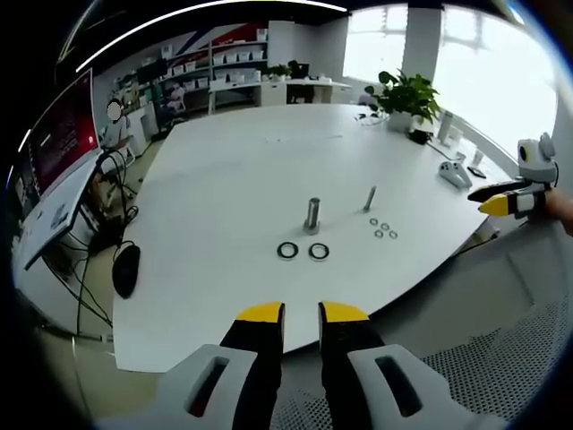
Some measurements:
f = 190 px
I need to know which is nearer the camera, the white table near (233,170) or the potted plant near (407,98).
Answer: the white table
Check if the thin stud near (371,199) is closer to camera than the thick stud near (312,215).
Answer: no
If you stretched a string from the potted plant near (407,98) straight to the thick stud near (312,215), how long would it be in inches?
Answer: 34.4 in
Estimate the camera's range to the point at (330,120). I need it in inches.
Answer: 33.9 in
